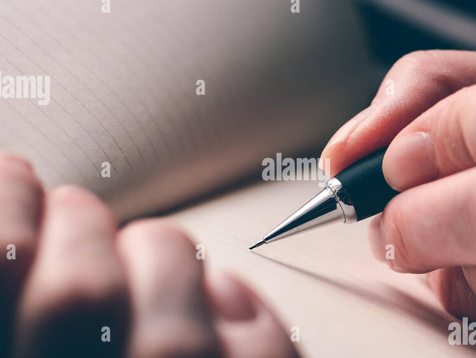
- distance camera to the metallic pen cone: 16 centimetres
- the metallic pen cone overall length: 2 centimetres
